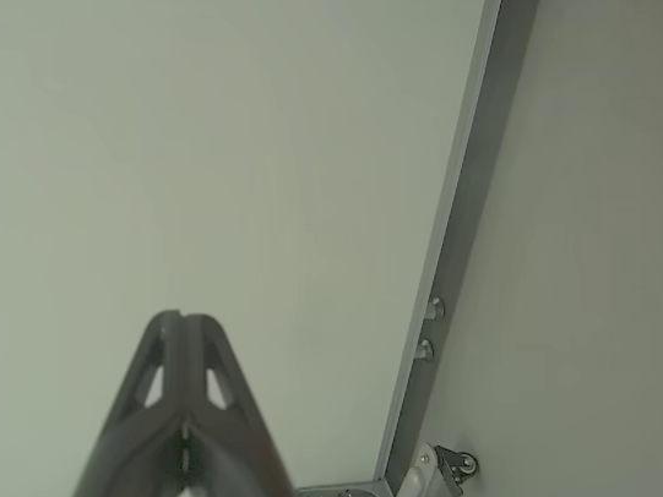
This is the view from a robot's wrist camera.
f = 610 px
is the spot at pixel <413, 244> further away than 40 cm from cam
Yes
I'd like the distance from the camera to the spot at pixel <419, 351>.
Approximately 115.0 cm
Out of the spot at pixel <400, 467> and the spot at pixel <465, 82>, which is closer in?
The spot at pixel <465, 82>
